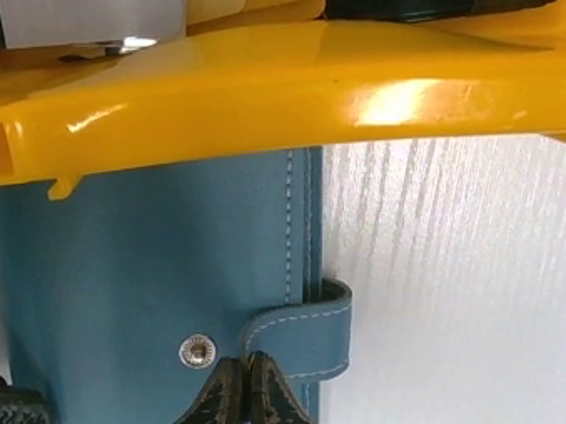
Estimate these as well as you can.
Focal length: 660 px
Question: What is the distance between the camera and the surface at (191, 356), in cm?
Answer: About 15.5 centimetres from the camera.

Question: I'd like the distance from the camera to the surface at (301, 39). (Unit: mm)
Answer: Close to 114 millimetres.

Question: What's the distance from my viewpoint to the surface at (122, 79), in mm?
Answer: That's 88 millimetres.

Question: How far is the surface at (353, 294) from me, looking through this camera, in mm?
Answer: 175 millimetres from the camera.

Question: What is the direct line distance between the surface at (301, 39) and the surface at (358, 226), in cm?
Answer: I get 6.7 centimetres.

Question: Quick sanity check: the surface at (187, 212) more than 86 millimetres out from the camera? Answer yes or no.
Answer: yes

